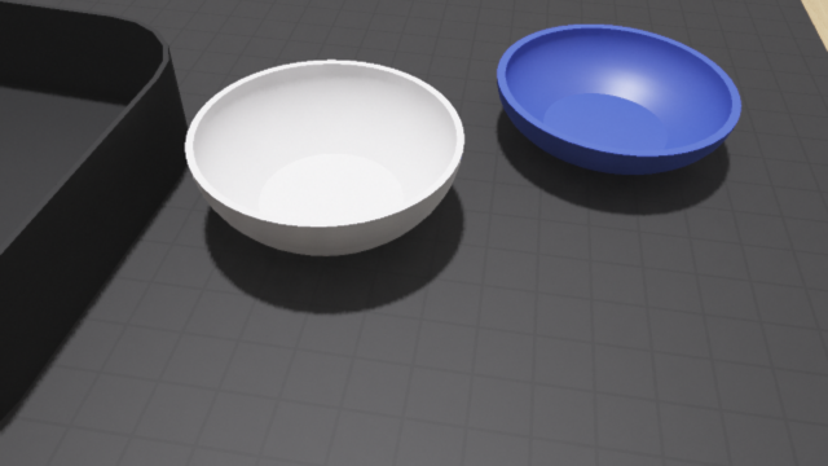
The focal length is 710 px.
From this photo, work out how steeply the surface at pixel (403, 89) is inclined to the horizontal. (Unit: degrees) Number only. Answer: 80
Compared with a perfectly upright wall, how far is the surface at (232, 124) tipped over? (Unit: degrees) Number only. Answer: 23
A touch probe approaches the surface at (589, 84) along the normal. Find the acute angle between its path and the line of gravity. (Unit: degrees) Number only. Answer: 29
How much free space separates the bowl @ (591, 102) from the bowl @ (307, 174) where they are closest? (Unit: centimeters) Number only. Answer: 3
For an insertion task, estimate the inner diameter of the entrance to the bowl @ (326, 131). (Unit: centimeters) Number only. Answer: 10
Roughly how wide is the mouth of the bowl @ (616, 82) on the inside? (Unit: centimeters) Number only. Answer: 10
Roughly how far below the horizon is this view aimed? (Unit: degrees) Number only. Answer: 44
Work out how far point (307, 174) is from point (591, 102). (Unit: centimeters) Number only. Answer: 15
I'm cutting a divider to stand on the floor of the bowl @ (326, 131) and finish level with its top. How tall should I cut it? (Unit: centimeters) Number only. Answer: 3
